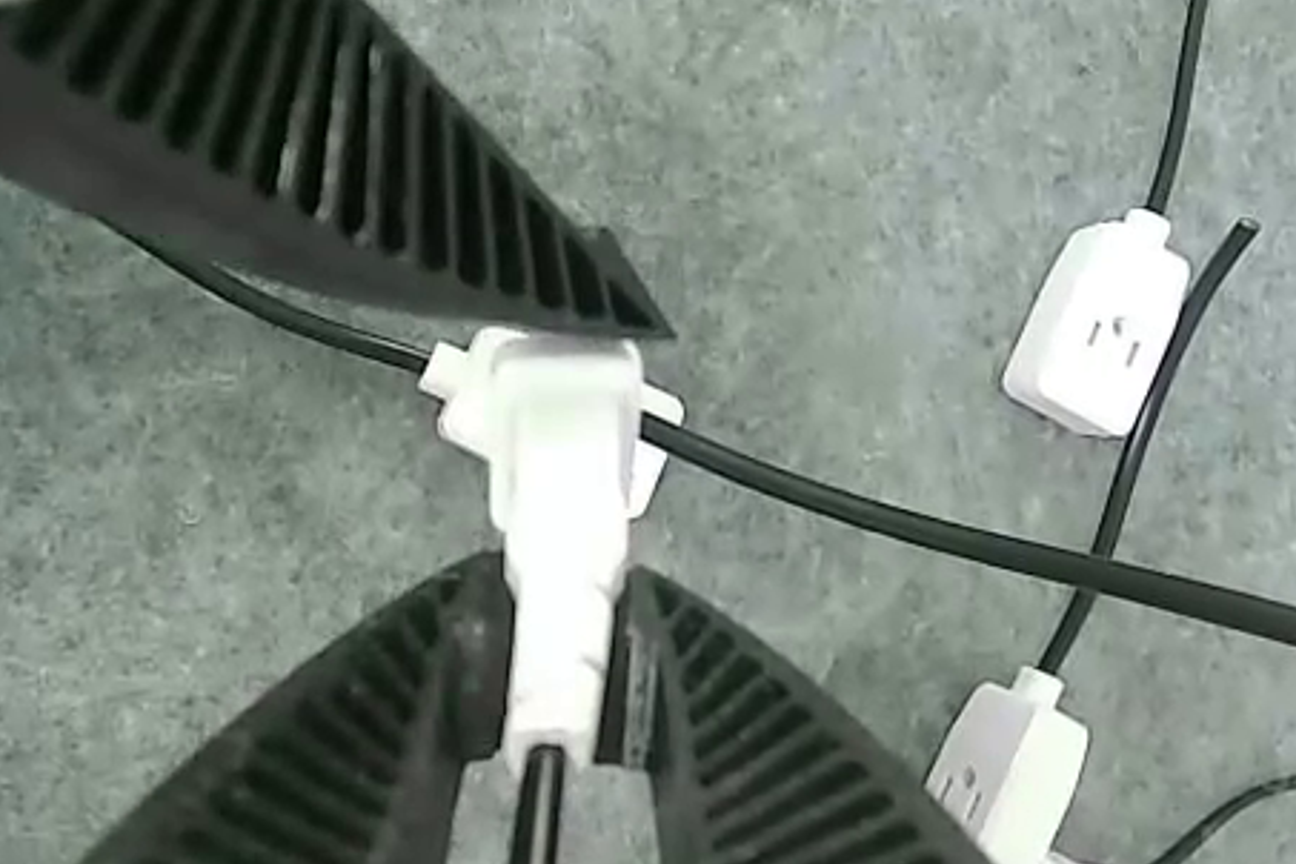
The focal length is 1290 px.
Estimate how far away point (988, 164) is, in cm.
33.5
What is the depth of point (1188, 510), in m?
0.353
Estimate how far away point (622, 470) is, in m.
0.131
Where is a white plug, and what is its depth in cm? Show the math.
Location: (1108, 310)
Endpoints: (1057, 422), (1154, 212)
Size in the image = sqrt((1154 - 1057)^2 + (422 - 212)^2) = 231 px
Real size ≈ 5.9 cm
Depth = focal length * real size / size in the image = 1290 * 5.9 / 231 = 32.9 cm
